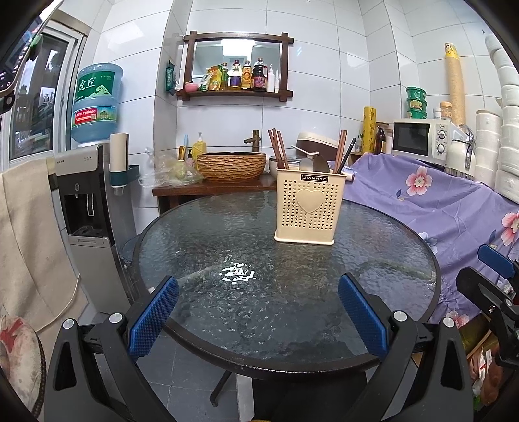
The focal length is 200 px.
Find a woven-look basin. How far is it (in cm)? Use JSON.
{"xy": [215, 166], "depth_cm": 93.1}
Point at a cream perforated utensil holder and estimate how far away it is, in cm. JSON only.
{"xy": [308, 197], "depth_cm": 38.5}
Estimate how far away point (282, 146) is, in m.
0.426
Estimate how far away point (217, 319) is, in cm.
22.7
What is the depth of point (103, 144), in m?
0.600
